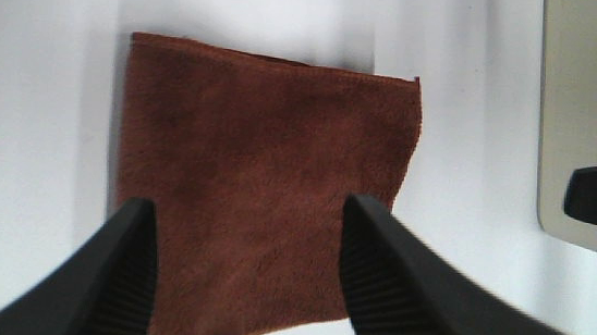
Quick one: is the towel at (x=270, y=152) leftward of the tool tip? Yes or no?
no
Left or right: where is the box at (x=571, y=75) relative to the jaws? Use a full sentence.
Compared with the jaws, the box at (x=571, y=75) is off to the right.
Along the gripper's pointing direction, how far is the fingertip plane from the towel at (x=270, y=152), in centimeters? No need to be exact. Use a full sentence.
Only counting the approach direction, the towel at (x=270, y=152) is forward of the fingertip plane by 14 centimeters.
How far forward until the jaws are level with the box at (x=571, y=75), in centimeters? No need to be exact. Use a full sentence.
The gripper's remaining advance to be level with the box at (x=571, y=75) is 30 centimeters.
